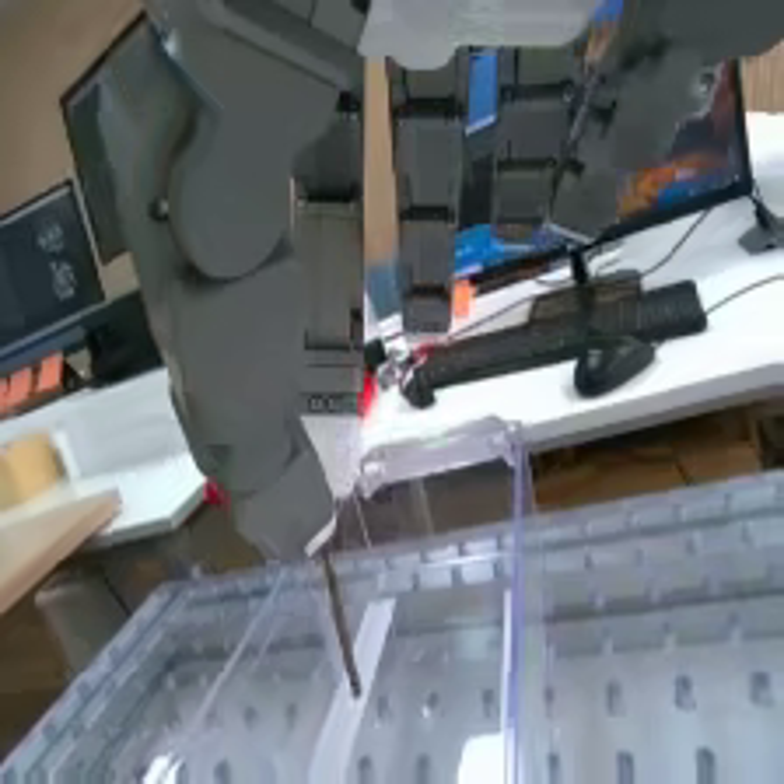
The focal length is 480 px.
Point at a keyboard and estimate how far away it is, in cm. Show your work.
Position in the image: (666, 313)
Opposite edges: (405, 384), (699, 304)
Apparent size = √((699 − 405)² + (384 − 304)²) = 305 px
True size ≈ 42.4 cm
Distance from the camera = focal length × true size ÷ apparent size = 480 × 42.4 ÷ 305 = 66.7 cm
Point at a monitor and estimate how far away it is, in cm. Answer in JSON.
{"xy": [47, 264], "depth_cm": 139.1}
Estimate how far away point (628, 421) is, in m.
0.540
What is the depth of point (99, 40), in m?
2.658
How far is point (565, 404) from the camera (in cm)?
58.2
